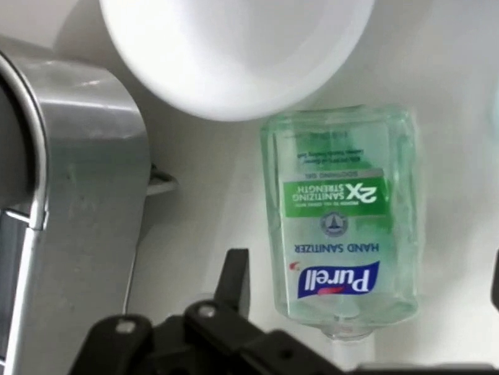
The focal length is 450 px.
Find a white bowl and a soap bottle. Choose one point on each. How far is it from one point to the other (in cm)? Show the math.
White bowl: pixel (233, 49), depth ≈ 24.2 cm
Soap bottle: pixel (340, 153), depth ≈ 20.2 cm
Gap in the image plane ≈ 8.0 cm
Depth gap = 24.2 − 20.2 = 4.0 cm
Distance = √(gap in the image plane² + depth gap²) = √(8.0² + 4.0²) = 8.9 cm
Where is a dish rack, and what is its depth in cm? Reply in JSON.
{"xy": [59, 243], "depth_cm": 16.3}
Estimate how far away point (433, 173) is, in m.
0.232
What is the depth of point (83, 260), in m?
0.181
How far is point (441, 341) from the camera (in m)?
0.242
